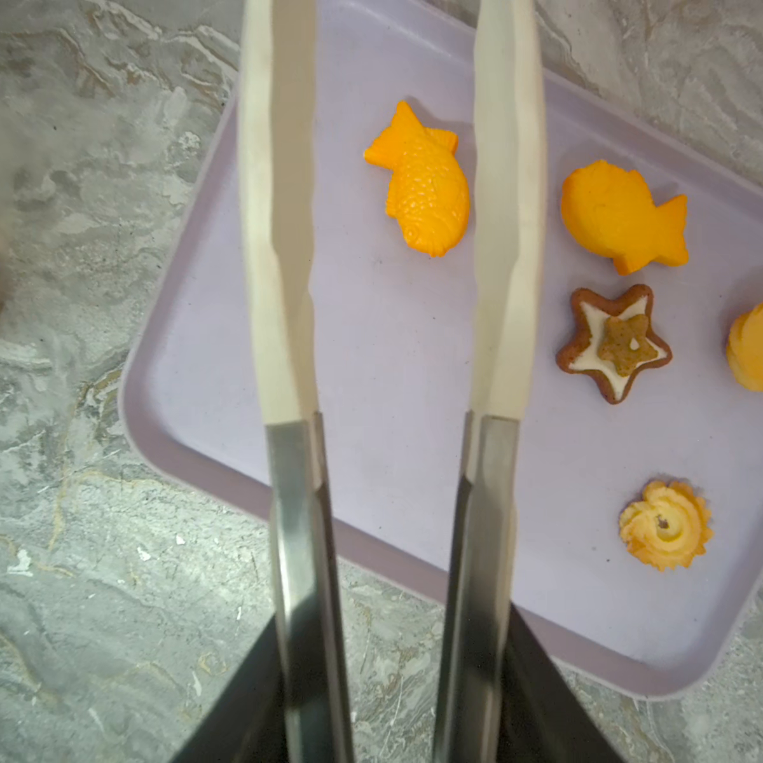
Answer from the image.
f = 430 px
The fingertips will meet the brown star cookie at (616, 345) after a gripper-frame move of 3.6 inches right, 0.6 inches up and 4.5 inches forward.
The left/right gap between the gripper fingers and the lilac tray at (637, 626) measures 4.6 inches right.
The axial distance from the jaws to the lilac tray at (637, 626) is 3.2 inches.
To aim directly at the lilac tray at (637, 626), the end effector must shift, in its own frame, down.
